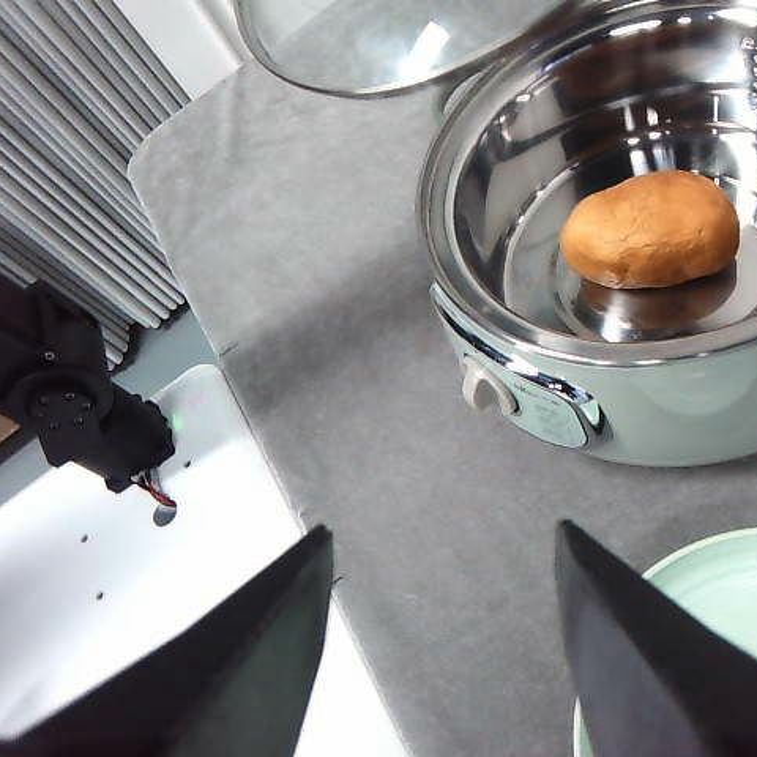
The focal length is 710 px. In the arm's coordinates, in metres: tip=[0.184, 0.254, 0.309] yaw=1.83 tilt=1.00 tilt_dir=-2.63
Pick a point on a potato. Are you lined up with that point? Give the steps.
Potato: at (650, 229)
Going straight down, the gripper lands at: (656, 742)
Error right in the image ≈ 0.047 m
Error up in the image ≈ 0.222 m
Image right, in the arm's axes = (cos(yaw), sin(yaw)) = (cos(1.83), sin(1.83)) = (-0.256, 0.967)
Image up, in the arm's axes = (-sin(yaw), cos(yaw)) = (-0.967, -0.256)
Move = error right · image right + error up · image up = 0.047 · (-0.256, 0.967) + 0.222 · (-0.967, -0.256) = (-0.227, -0.011) m
Goal = tip + move = (0.184, 0.254) + (-0.227, -0.011) = (-0.043, 0.243) m
Length of the move = √((-0.227)² + (-0.011)²) = 0.227 m
Lined up (within 0.02 m)? 0.227 ≥ 0.02, so no
